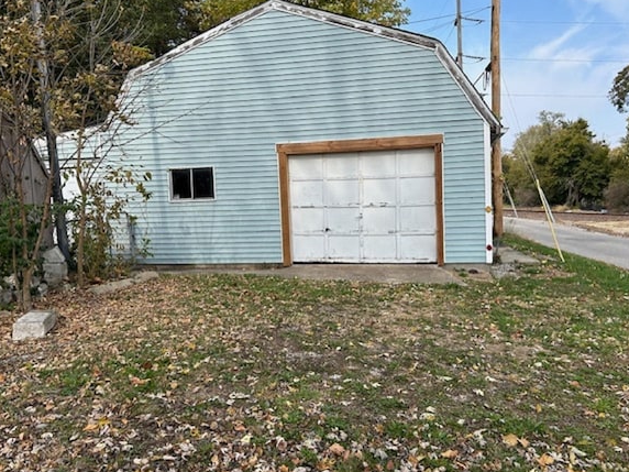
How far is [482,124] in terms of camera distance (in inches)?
329

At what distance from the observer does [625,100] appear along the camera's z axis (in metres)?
28.3

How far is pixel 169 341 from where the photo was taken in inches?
180

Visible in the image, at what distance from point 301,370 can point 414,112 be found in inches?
241

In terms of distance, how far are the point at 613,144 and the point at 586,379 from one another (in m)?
55.1

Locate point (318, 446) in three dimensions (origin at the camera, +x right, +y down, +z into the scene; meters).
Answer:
(0.02, 1.23, 2.79)

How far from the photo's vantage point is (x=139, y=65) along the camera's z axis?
1004cm

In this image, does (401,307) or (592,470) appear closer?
(592,470)

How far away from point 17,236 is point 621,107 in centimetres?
3281

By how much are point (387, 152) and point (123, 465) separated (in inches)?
289

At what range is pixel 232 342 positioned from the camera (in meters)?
4.50

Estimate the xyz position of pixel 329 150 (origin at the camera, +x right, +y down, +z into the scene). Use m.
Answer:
(0.28, -1.64, 9.01)

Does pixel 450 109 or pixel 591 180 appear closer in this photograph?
pixel 450 109

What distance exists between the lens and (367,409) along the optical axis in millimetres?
3207

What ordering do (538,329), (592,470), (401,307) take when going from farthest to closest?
(401,307)
(538,329)
(592,470)

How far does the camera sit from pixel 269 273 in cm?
884

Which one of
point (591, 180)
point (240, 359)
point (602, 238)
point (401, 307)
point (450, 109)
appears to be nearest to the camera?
point (240, 359)

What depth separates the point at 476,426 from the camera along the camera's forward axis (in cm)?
299

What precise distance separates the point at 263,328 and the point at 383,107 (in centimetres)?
535

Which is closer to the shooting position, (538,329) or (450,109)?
(538,329)

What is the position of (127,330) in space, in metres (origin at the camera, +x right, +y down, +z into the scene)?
(-1.98, 1.00, 4.96)

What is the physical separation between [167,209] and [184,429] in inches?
286

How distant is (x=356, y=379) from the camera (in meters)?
3.70
